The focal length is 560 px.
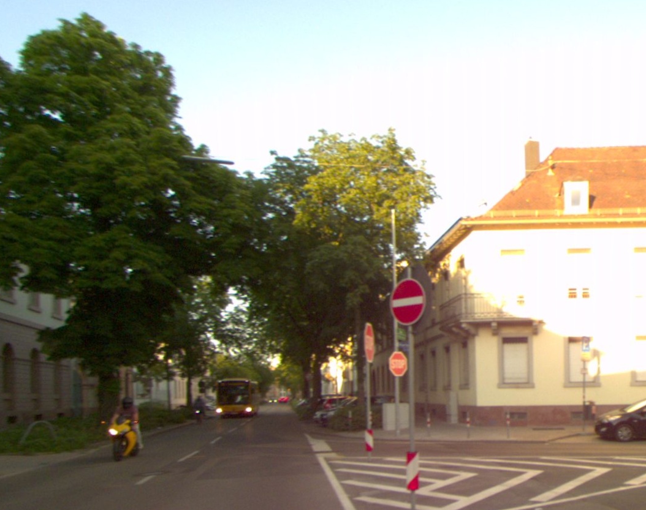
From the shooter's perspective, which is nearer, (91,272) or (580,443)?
(580,443)

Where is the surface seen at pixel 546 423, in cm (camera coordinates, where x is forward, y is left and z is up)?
(2027, -874, -640)

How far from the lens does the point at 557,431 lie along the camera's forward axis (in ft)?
62.2

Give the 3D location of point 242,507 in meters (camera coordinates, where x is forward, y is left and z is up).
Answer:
(8.52, 1.22, -3.78)

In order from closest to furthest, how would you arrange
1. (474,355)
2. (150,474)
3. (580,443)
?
(150,474)
(580,443)
(474,355)

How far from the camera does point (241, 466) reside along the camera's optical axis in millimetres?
13851

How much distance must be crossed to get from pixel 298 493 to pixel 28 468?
9742 millimetres

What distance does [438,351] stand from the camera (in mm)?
28064

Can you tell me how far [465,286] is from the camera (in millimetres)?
24654

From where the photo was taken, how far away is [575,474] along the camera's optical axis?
31.6 feet

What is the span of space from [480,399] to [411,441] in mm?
4227

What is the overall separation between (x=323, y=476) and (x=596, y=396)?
1386 cm

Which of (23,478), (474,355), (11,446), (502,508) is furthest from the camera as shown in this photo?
(474,355)

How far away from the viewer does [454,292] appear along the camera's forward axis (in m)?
25.5

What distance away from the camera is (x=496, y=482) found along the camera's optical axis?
9.23m

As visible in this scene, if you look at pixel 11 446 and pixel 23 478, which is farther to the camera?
pixel 11 446

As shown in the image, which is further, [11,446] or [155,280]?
[155,280]

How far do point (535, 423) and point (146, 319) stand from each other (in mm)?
16984

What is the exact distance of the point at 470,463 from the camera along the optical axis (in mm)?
12096

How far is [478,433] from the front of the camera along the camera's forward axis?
19571 mm

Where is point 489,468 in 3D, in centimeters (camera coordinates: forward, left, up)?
(1106, -348, -447)

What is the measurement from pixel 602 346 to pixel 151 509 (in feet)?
58.0

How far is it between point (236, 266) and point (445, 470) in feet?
50.7
